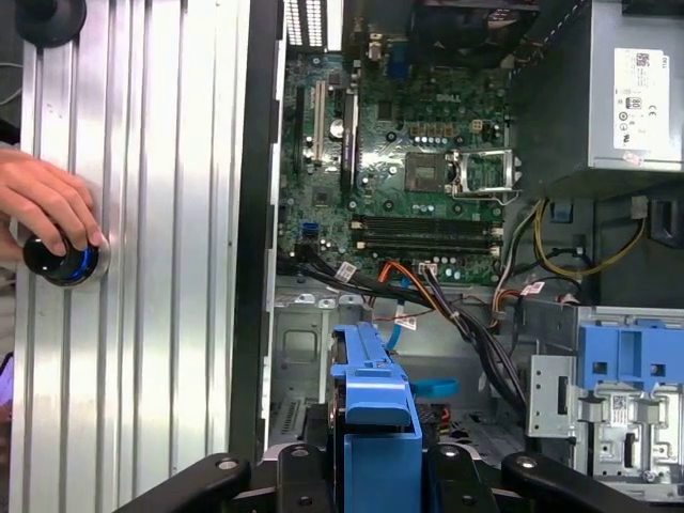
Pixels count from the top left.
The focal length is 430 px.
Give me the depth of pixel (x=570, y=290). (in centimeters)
Around 41.3 centimeters.
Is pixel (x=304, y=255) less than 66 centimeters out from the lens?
Yes
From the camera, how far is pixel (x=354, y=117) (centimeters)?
38.7 centimeters or so.
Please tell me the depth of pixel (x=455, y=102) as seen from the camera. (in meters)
Somewhere near 0.460 meters.
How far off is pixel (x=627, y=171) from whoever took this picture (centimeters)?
The camera is 32.2 centimeters from pixel (x=627, y=171).
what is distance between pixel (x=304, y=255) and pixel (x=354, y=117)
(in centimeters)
The distance is about 13.7 centimeters.
